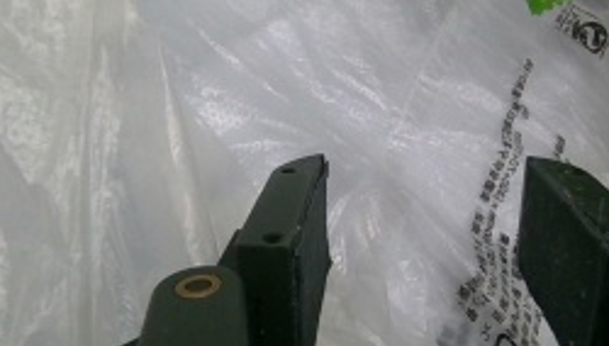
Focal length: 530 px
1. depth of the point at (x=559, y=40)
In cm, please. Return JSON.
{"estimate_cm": 17.5}
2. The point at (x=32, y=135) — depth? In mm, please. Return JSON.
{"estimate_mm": 112}
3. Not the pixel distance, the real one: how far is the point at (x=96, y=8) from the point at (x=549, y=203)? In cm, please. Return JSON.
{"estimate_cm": 10.7}
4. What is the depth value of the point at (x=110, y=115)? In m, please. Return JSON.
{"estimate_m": 0.119}
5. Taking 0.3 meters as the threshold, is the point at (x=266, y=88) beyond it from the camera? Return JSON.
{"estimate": false}
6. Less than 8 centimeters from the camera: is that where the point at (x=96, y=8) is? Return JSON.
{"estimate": false}
